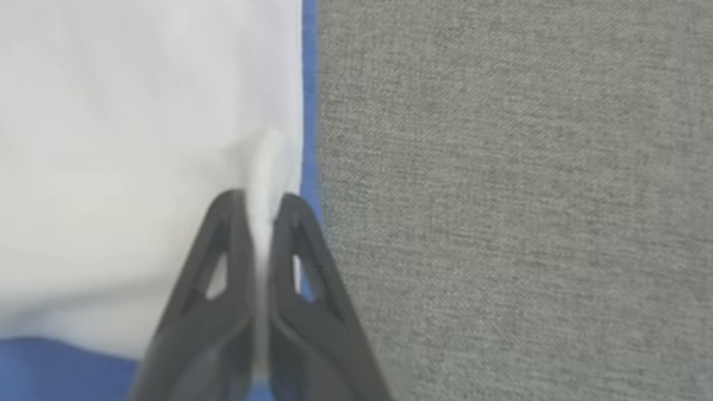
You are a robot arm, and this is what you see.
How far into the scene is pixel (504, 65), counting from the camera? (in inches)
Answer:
approximately 7.0 in
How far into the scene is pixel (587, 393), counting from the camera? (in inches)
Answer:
approximately 6.2 in
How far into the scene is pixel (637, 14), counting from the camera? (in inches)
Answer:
approximately 7.3 in
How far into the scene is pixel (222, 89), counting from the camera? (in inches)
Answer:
approximately 5.2 in
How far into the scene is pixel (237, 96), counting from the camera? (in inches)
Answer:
approximately 5.2 in
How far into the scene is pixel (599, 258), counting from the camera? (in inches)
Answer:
approximately 6.5 in
